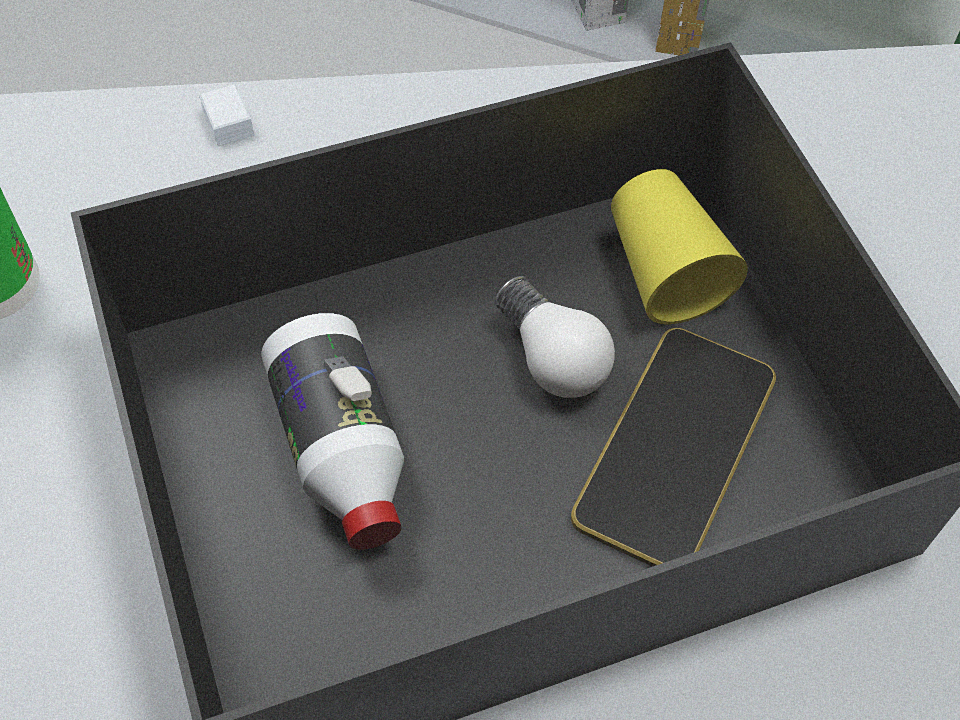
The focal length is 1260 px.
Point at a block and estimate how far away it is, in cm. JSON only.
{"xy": [226, 115], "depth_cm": 86.0}
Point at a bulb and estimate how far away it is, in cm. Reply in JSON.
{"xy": [558, 340], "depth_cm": 72.6}
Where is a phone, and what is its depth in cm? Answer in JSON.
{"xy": [674, 449], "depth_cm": 73.7}
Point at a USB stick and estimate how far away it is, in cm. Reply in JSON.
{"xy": [347, 379], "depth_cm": 68.6}
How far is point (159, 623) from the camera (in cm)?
68.8
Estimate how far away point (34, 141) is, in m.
0.870
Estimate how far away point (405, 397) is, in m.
0.763
